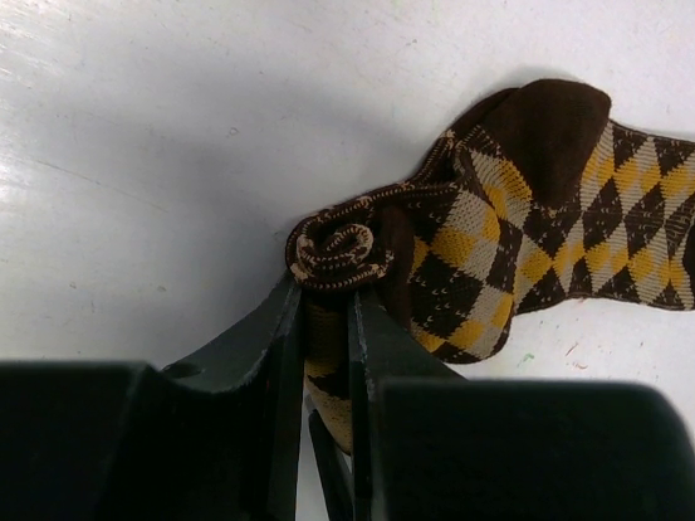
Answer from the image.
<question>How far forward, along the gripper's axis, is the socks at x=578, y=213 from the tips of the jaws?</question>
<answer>4.7 centimeters.</answer>
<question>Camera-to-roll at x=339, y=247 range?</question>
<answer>13.9 centimeters.</answer>
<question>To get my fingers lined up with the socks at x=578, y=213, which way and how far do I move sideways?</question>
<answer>Right: 9.6 centimeters.</answer>
